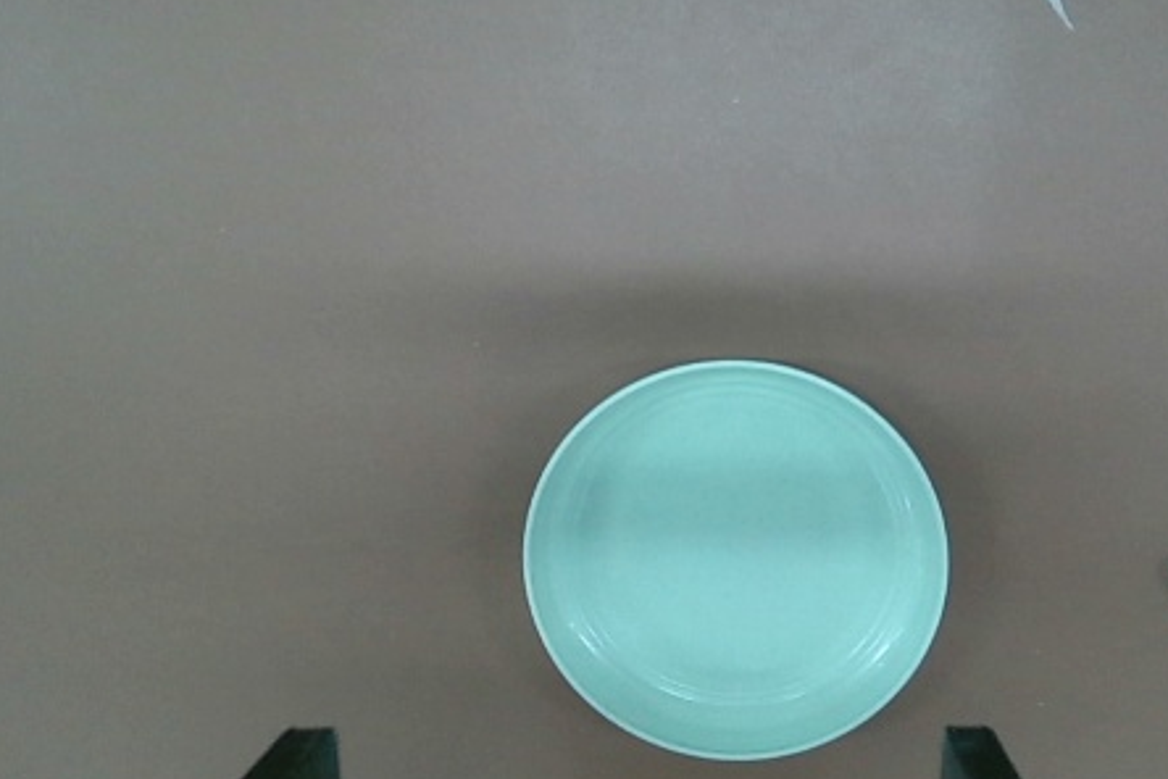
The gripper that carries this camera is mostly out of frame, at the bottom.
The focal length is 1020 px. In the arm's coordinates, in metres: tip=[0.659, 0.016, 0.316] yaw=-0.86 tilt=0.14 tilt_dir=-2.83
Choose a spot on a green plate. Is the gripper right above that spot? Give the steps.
Green plate: at (737, 530)
Where the gripper would land: (723, 345)
Gap right in the picture ≈ 0.005 m
Gap up in the picture ≈ -0.090 m
Picture right, in the arm's axes = (cos(yaw), sin(yaw)) = (cos(-0.86), sin(-0.86)) = (0.652, -0.758)
Picture up, in the arm's axes = (-sin(yaw), cos(yaw)) = (0.758, 0.652)
Move = gap right * picture right + gap up * picture up = 0.005 * (0.652, -0.758) + (-0.090) * (0.758, 0.652) = (-0.065, -0.062) m
Goal = tip + move = (0.659, 0.016) + (-0.065, -0.062) = (0.594, -0.046) m
Length of the move = sqrt((-0.065)^2 + (-0.062)^2) = 0.090 m
Lined up (within 0.02 m)? 0.090 >= 0.02, so no
